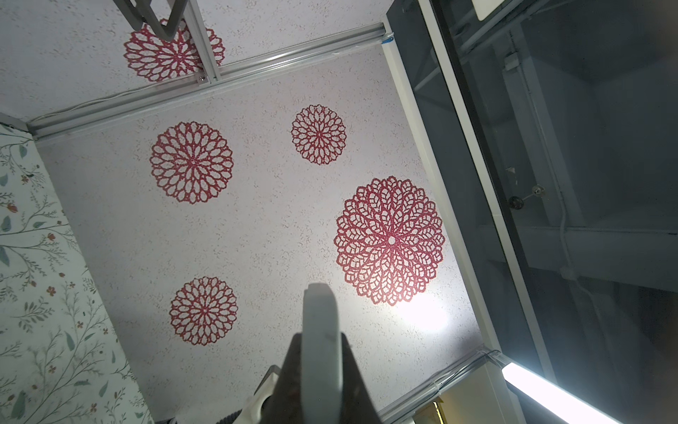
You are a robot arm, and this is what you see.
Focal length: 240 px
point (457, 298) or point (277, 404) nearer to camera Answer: point (277, 404)
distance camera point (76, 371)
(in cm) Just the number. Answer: 41.8
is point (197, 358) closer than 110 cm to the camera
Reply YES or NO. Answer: YES
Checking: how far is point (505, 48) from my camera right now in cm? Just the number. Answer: 184.5
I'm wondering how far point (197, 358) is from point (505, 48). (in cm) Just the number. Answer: 263.4
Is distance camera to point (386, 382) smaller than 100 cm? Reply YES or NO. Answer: YES
